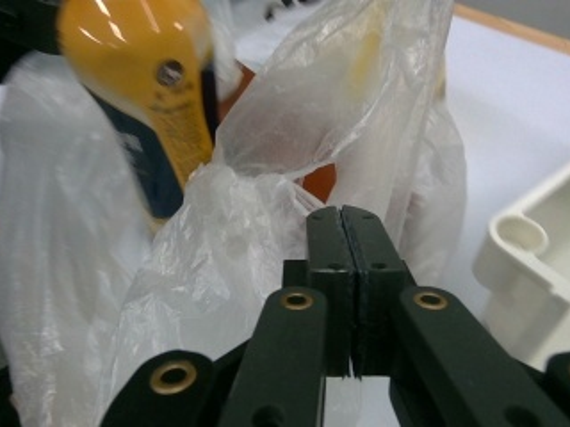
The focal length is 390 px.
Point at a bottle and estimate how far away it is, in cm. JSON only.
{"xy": [138, 41], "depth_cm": 13.6}
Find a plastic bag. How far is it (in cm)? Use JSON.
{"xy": [68, 244], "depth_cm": 23.0}
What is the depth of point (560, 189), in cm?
15.2
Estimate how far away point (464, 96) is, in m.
0.34
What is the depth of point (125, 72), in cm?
13.9
